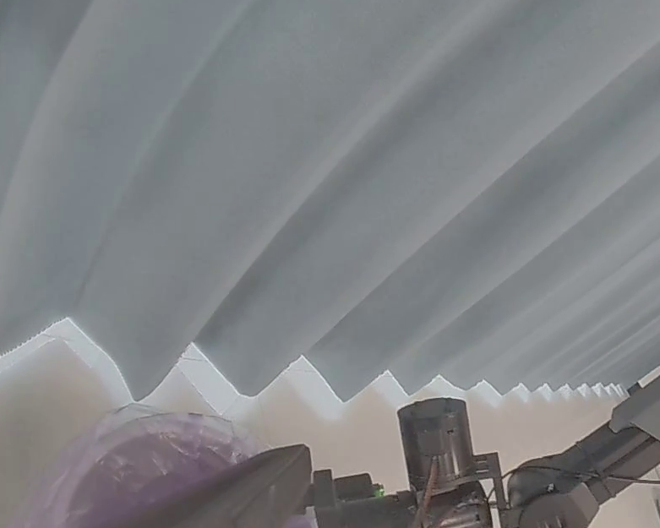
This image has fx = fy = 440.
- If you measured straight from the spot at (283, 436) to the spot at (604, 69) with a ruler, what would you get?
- 74.4 centimetres
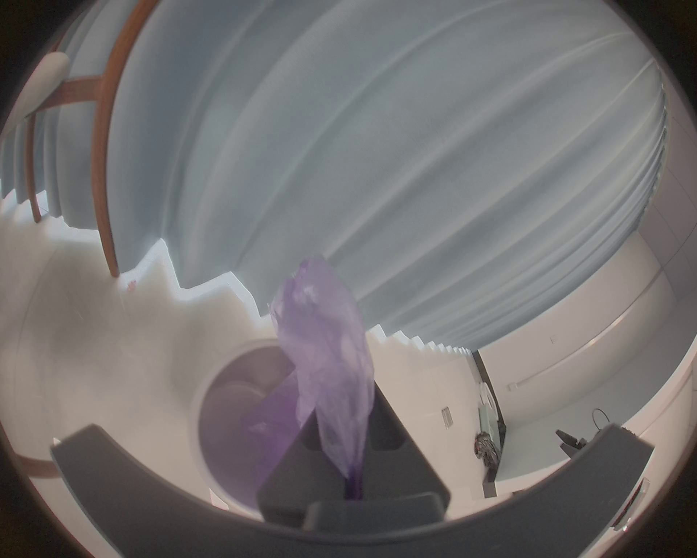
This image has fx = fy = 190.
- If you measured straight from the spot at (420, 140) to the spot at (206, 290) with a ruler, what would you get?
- 55.1 centimetres
